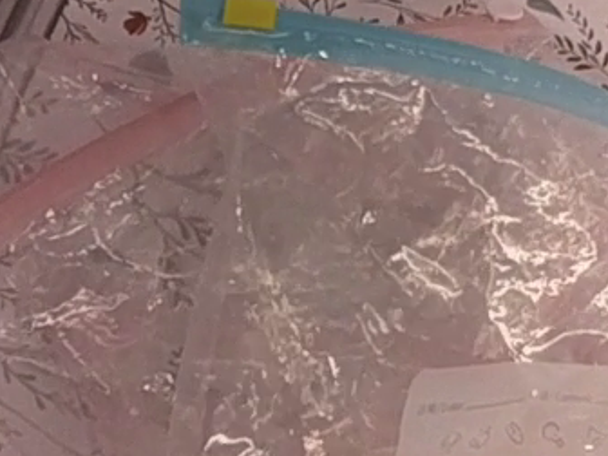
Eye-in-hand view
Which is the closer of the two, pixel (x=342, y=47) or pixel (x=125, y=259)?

Pixel (x=342, y=47)

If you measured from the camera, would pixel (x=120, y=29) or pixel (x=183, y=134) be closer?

Pixel (x=183, y=134)

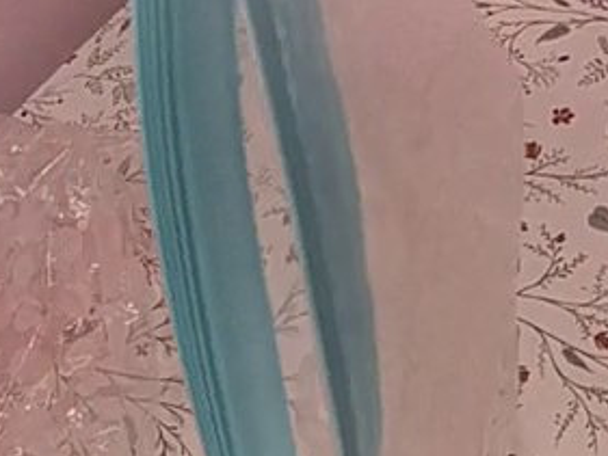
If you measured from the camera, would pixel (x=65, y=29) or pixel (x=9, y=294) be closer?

Pixel (x=9, y=294)

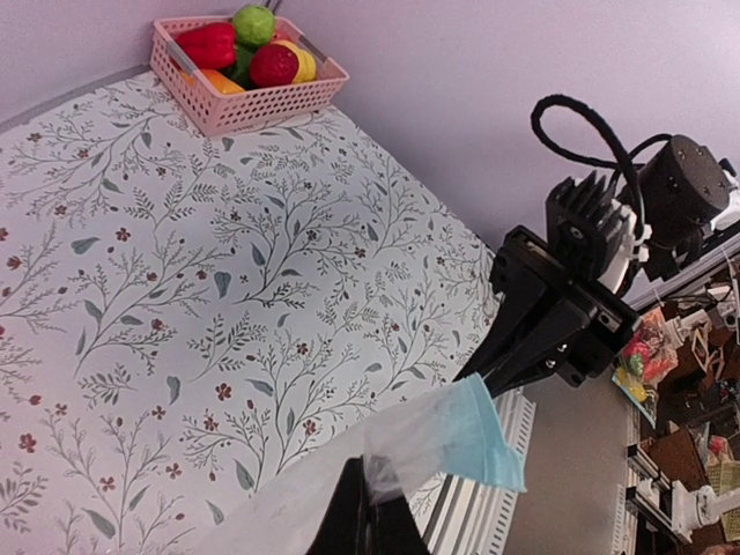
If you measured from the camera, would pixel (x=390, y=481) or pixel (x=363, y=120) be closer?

Pixel (x=390, y=481)

